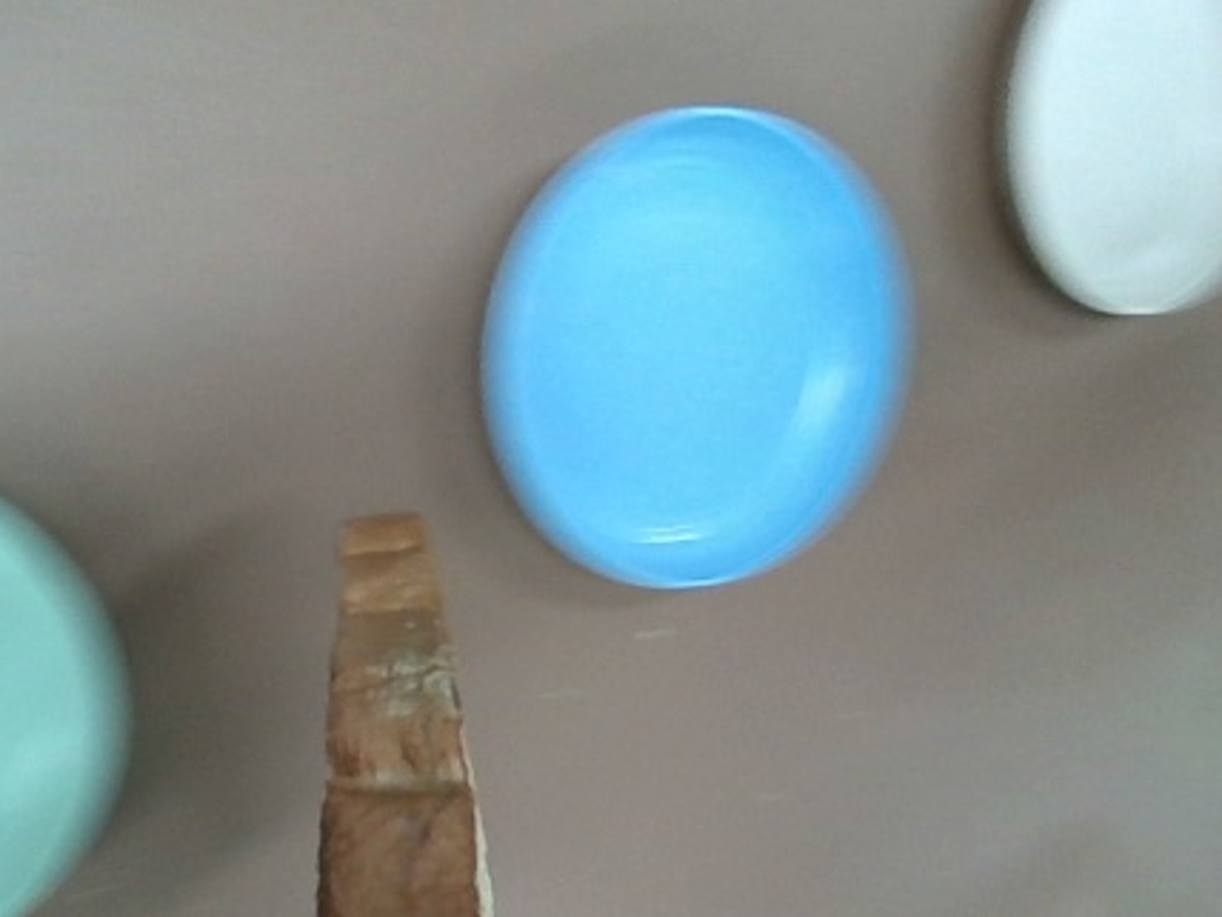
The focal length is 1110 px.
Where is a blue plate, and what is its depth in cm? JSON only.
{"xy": [698, 324], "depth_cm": 47.9}
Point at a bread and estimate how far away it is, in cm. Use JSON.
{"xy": [406, 889], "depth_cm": 11.8}
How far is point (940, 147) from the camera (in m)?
0.505
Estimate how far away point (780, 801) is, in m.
0.578
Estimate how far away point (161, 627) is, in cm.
43.3
